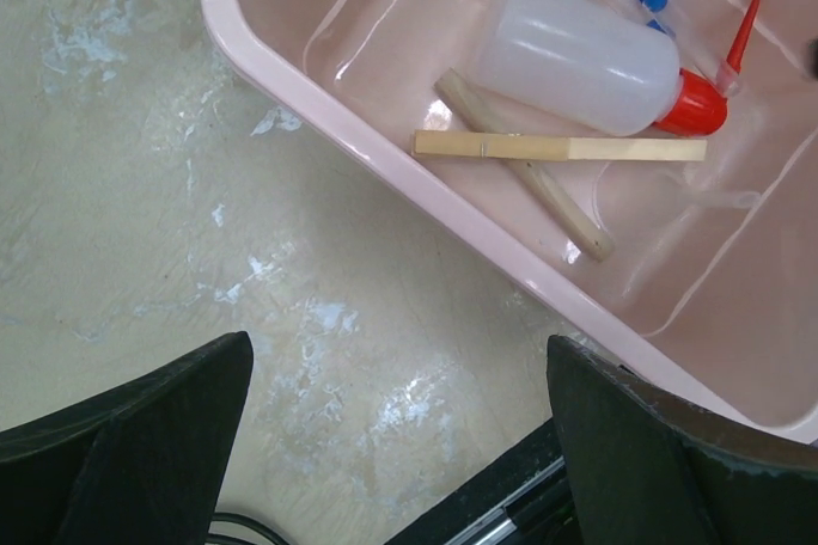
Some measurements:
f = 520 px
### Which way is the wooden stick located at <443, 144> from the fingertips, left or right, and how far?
1.8 cm to the right.

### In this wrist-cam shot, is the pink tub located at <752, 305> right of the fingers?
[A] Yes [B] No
[A]

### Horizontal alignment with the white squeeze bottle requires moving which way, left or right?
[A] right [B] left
[A]

